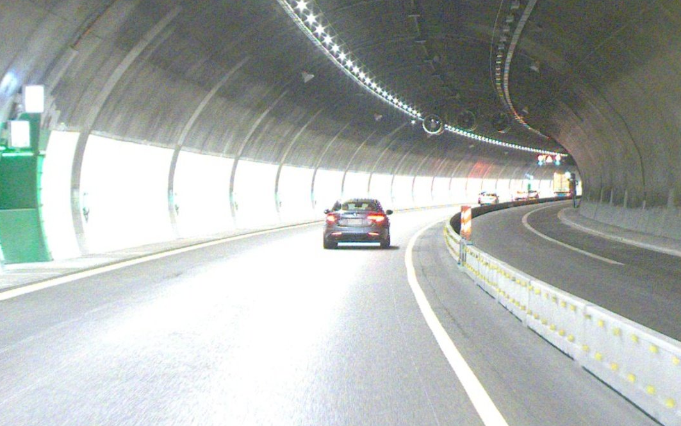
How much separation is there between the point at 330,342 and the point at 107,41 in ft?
84.3

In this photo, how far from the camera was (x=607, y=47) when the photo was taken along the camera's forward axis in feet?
242

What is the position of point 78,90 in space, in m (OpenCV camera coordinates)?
(-5.74, -2.65, 48.09)

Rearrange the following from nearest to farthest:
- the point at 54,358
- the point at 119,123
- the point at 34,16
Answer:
the point at 54,358 → the point at 34,16 → the point at 119,123

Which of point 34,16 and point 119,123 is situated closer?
point 34,16

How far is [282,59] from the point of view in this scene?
77.5m

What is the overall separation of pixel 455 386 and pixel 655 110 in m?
60.8

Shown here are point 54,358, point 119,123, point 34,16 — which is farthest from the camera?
point 119,123

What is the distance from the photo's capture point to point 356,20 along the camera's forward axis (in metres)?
79.4

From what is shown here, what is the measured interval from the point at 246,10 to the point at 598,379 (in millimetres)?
43429

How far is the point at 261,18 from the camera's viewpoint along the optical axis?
64361 mm

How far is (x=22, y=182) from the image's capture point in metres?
48.7

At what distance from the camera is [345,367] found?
19411 millimetres

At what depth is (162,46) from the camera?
54.4 m

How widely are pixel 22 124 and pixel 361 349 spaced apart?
22874mm

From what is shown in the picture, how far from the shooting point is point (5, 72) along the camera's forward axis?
129 feet

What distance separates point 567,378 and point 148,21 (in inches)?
1275

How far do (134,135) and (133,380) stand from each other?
41.5m

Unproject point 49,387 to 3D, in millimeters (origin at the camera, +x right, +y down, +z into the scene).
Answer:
(-2277, 1355, 17138)

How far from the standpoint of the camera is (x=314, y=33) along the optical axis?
252 ft

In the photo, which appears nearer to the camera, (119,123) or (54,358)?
(54,358)

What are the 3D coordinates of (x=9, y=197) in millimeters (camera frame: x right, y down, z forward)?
(-6487, -311, 43006)
